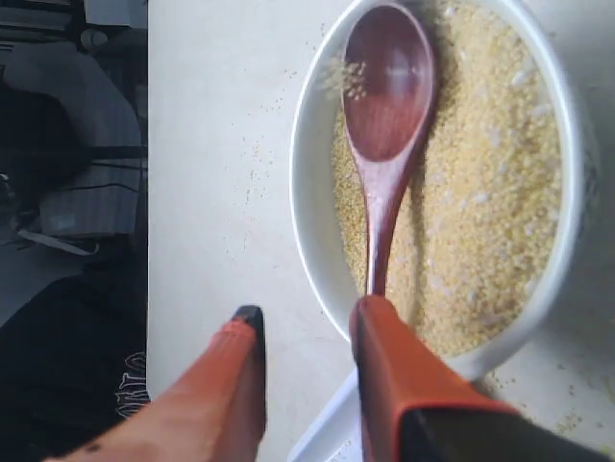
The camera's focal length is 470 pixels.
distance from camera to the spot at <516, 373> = 7 in.
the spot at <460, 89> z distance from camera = 5 in.
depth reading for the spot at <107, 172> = 65 in.
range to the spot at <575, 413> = 6 in.
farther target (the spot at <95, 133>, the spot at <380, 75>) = The spot at <95, 133>.
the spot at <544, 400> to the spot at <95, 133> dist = 67 in.
